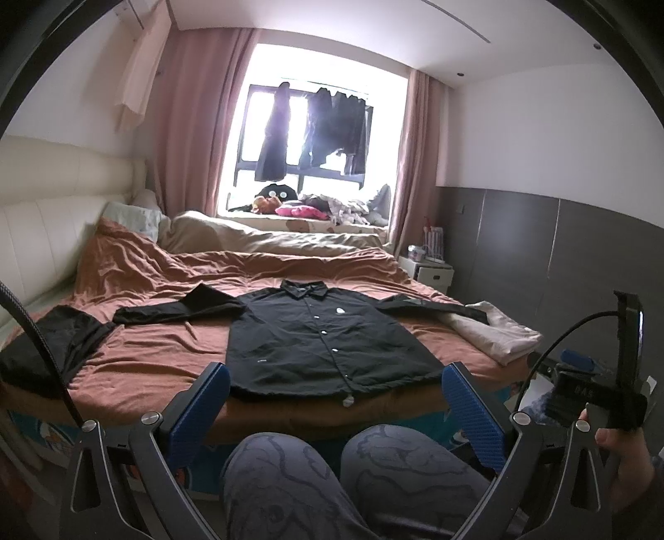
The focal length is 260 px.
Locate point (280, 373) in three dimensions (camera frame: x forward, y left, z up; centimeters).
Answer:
(44.9, 9.8, -16.3)

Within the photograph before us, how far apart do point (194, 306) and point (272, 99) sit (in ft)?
8.065

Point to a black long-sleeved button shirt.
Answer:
[319,341]

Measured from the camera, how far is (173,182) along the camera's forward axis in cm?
158.4

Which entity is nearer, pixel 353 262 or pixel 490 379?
pixel 490 379

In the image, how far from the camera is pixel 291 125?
7.117ft

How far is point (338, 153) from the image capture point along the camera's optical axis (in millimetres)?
2251

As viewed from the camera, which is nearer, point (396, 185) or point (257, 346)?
point (257, 346)

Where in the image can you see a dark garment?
[72, 334]

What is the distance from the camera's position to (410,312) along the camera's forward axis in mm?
866

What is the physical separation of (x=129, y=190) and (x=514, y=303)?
9.604ft

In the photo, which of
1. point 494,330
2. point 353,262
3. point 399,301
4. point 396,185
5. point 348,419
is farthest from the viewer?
point 396,185

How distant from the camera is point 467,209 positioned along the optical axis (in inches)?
73.62

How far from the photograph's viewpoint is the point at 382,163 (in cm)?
244.8

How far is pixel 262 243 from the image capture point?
4.614 ft

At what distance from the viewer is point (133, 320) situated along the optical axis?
0.557 metres

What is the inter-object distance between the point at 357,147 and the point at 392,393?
2.366m

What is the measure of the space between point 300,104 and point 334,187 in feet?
3.304

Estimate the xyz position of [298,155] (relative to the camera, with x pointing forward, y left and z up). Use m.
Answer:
(2.331, 0.355, 1.328)

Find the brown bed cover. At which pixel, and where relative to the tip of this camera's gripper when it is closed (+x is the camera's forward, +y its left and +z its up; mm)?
(157, 357), offset (325, 392, -123)
